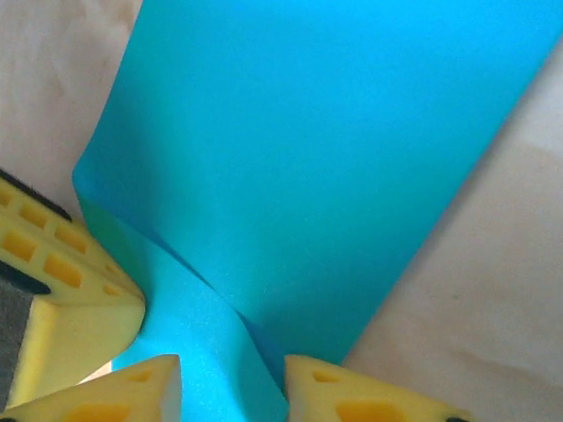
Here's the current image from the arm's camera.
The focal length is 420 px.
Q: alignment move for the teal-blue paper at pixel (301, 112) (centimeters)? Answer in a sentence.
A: The sideways and vertical offset from the gripper's axis to the teal-blue paper at pixel (301, 112) is 1.6 cm right and 5.3 cm up.
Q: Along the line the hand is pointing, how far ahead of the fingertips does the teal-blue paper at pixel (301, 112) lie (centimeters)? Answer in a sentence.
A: To be level with the teal-blue paper at pixel (301, 112), the gripper must still advance 2.6 cm.
